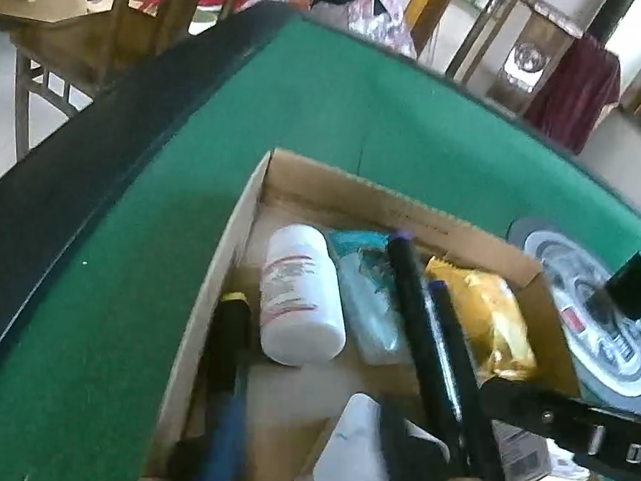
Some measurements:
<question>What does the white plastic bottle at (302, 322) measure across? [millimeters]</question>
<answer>about 31 mm</answer>
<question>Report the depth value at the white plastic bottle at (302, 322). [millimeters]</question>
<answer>about 161 mm</answer>
